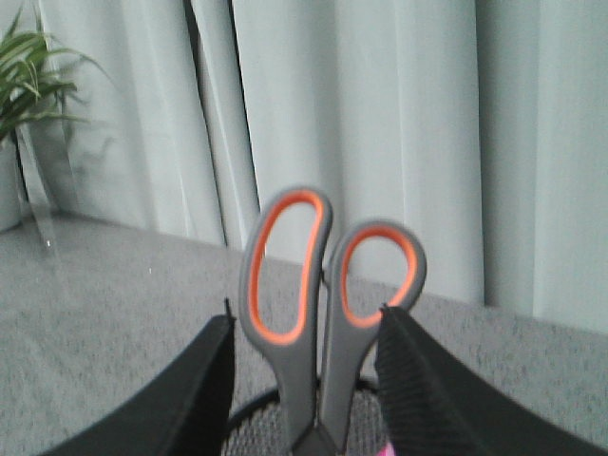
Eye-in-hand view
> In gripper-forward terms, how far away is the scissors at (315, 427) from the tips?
0.046 m
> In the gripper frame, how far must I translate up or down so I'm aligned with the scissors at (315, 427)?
0.072 m down
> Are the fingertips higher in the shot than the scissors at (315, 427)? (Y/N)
Y
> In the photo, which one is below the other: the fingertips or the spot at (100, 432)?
the spot at (100, 432)
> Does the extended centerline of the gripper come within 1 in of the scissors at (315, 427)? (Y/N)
N
